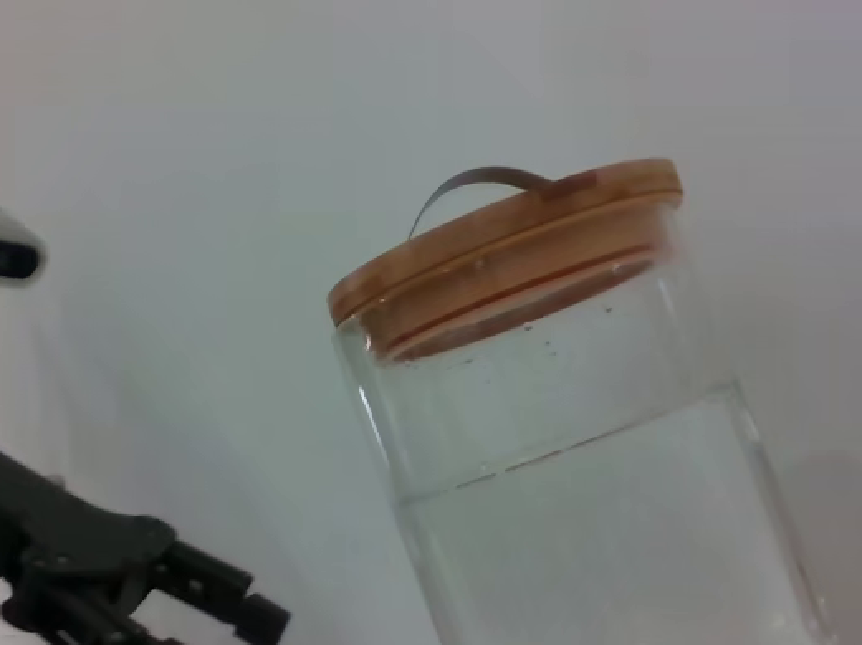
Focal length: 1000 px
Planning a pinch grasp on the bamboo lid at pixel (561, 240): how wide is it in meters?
0.043
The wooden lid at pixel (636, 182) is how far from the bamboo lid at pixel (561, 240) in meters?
0.035
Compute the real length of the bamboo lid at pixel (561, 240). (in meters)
0.125
